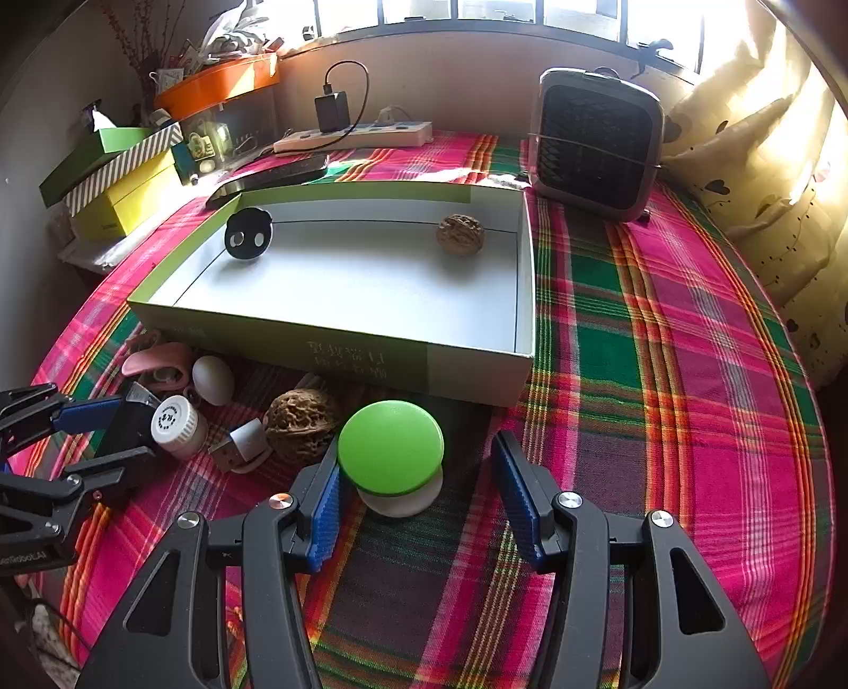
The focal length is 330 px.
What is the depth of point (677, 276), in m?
0.197
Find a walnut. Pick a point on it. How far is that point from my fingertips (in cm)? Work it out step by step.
Where the fingertips would meet: pixel (424, 445), depth ≈ 12.9 cm
Walnut: pixel (460, 235), depth ≈ 18.8 cm
Ahead = object depth - fingertip depth = 18.8 - 12.9 = 5.9 cm
Right of the fingertips ≈ 2.3 cm
Down from the fingertips ≈ -10.9 cm
Distance = √(ahead² + right² + down²) = √(5.9² + 2.3² + (-10.9)²) = 12.6 cm
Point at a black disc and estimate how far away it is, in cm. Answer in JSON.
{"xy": [248, 230], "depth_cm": 21.0}
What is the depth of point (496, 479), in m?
0.113
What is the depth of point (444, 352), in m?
0.115
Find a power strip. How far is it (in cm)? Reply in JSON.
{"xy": [398, 135], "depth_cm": 38.0}
